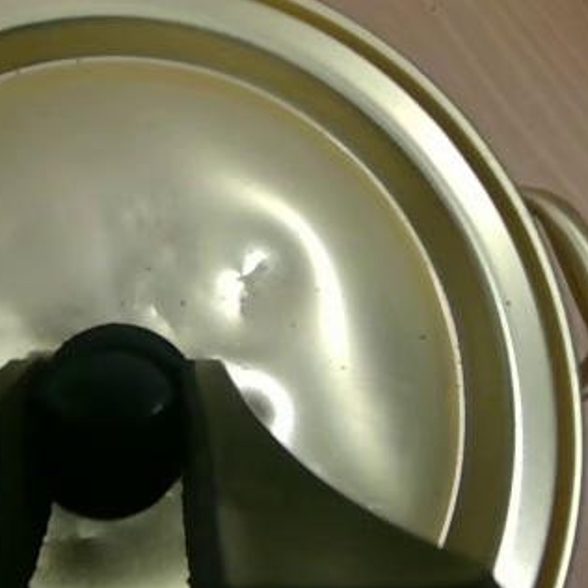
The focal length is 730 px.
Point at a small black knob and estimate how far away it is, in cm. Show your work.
Pixel: (108, 417)
Opposite edges: (107, 326), (107, 518)
Apparent size = 518 - 326 = 192 px
True size ≈ 3.1 cm
Distance = focal length × true size / apparent size = 730 × 3.1 / 192 = 11.8 cm
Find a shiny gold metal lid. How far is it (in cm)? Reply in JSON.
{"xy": [51, 147], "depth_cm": 14.7}
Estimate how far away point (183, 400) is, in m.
0.11
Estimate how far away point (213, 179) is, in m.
0.15
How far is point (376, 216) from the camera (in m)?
0.15
